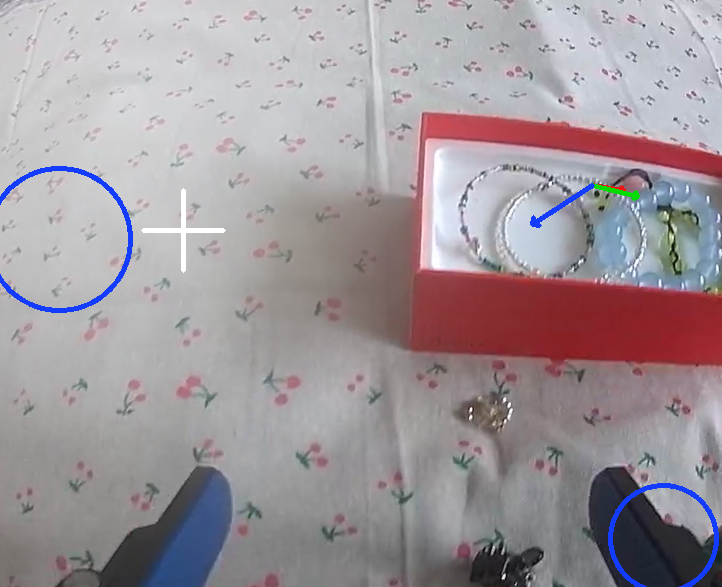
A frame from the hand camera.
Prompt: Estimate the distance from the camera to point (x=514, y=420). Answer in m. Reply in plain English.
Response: Looking through the camera, point (x=514, y=420) is about 0.200 meters away.

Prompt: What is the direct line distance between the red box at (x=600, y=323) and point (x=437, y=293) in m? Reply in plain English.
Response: Between the red box at (x=600, y=323) and point (x=437, y=293), the distance is 0.068 meters.

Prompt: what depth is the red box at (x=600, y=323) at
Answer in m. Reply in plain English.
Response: The camera sees the red box at (x=600, y=323) at a depth of 0.191 meters.

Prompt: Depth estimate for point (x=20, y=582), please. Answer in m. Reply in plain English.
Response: From the look of it, point (x=20, y=582) is 0.156 meters from the camera.

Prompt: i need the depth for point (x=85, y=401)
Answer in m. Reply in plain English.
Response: From where the picture was taken, point (x=85, y=401) is about 0.202 meters away.

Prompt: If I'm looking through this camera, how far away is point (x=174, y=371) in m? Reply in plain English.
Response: In camera coordinates, point (x=174, y=371) has a depth of 0.209 meters.

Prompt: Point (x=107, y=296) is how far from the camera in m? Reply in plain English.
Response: The estimated depth of point (x=107, y=296) from the camera is 0.236 meters.

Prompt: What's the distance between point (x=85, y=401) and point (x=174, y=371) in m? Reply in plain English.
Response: Measured point to point, point (x=85, y=401) and point (x=174, y=371) are 0.044 meters apart.

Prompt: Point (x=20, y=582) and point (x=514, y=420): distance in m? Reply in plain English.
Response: The segment joining point (x=20, y=582) and point (x=514, y=420) has a length of 0.217 meters.

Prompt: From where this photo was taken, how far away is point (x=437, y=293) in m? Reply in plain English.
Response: Point (x=437, y=293) has a depth from the camera of 0.187 meters.

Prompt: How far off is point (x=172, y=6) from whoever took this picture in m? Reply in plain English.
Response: Relative to the camera, point (x=172, y=6) sits at a depth of 0.364 meters.

